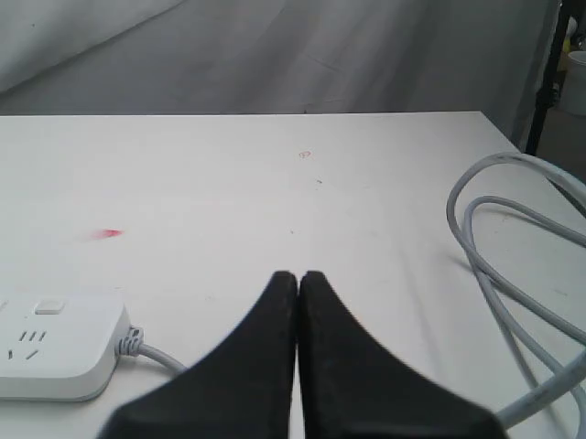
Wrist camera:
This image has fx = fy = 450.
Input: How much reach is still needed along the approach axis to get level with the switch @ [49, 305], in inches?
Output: About 6.8 inches.
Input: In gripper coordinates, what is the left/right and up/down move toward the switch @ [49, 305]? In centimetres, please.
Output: Left by 16.8 centimetres and down by 10.5 centimetres.
